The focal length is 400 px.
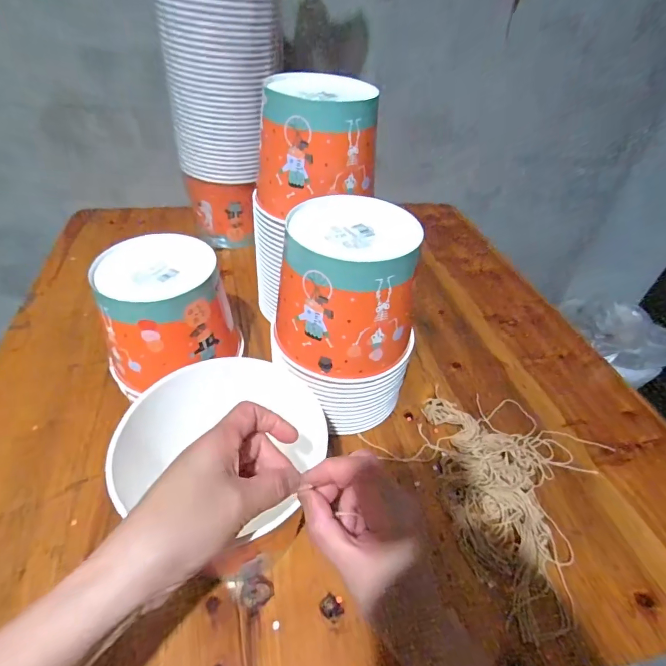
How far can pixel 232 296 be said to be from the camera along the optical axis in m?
0.653

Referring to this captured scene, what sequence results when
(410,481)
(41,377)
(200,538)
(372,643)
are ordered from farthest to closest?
(41,377), (410,481), (372,643), (200,538)

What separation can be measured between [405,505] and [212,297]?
0.310 m

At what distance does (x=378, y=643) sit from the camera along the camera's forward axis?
0.336 m

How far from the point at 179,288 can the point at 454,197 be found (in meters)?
0.860

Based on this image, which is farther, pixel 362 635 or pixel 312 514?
pixel 362 635

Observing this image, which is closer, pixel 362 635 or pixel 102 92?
pixel 362 635

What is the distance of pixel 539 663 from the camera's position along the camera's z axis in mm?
327

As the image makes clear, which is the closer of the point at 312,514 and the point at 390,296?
the point at 312,514

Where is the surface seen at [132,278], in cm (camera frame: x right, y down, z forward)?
(-22.0, -6.0, 43.7)

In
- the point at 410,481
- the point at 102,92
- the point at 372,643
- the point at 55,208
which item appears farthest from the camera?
the point at 55,208

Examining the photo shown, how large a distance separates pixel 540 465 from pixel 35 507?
0.545 m

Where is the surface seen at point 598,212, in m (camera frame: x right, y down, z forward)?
(0.723, -0.328, 1.085)

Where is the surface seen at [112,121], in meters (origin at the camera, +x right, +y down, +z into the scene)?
(-0.427, -0.409, 0.773)

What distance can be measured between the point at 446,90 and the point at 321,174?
0.606m

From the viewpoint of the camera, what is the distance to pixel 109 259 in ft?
1.474

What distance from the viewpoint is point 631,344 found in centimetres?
111.4

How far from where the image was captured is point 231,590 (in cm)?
35.5

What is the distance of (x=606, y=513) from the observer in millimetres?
428

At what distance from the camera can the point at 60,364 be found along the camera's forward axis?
538 mm

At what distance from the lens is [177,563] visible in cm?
19.8

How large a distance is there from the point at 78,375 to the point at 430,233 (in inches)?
27.00

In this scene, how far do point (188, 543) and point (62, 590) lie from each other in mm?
56
